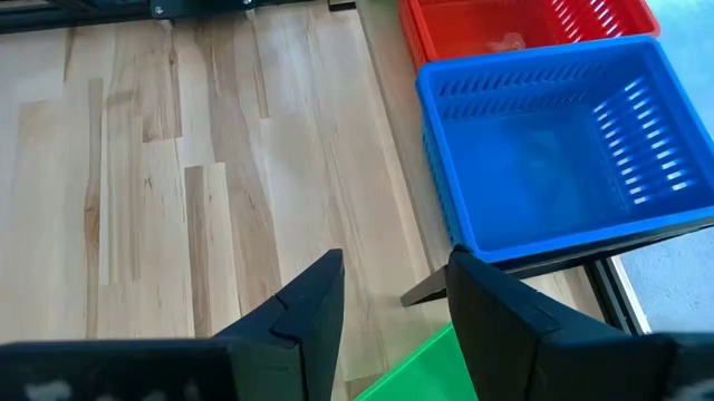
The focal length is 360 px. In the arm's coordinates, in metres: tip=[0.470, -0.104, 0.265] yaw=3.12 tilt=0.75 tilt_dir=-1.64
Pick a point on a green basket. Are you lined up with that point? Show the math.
Green basket: pixel (430, 378)
Going straight down, the gripper lands at: (363, 322)
Error right in the picture ≈ 0.065 m
Error up in the picture ≈ -0.051 m
Picture right, in the arm's axes = (cos(yaw), sin(yaw)) = (cos(3.12), sin(3.12)) = (-1.000, 0.022)
Picture up, in the arm's axes = (-sin(yaw), cos(yaw)) = (-0.022, -1.000)
Move = error right × picture right + error up × picture up = 0.065 × (-1.000, 0.022) + (-0.051) × (-0.022, -1.000) = (-0.064, 0.052) m
Target = tip + move = (0.470, -0.104) + (-0.064, 0.052) = (0.406, -0.052) m
Length of the move = √((-0.064)² + 0.052²) = 0.082 m
Lined up (within 0.02 m)? 0.082 ≥ 0.02, so no
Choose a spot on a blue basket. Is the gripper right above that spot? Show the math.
Blue basket: pixel (569, 148)
Going straight down, the gripper lands at: (363, 322)
Error right in the picture ≈ 0.196 m
Error up in the picture ≈ 0.157 m
Picture right, in the arm's axes = (cos(yaw), sin(yaw)) = (cos(3.12), sin(3.12)) = (-1.000, 0.022)
Picture up, in the arm's axes = (-sin(yaw), cos(yaw)) = (-0.022, -1.000)
Move = error right × picture right + error up × picture up = 0.196 × (-1.000, 0.022) + 0.157 × (-0.022, -1.000) = (-0.199, -0.153) m
Target = tip + move = (0.470, -0.104) + (-0.199, -0.153) = (0.271, -0.257) m
Length of the move = √((-0.199)² + (-0.153)²) = 0.251 m
Lined up (within 0.02 m)? 0.251 ≥ 0.02, so no
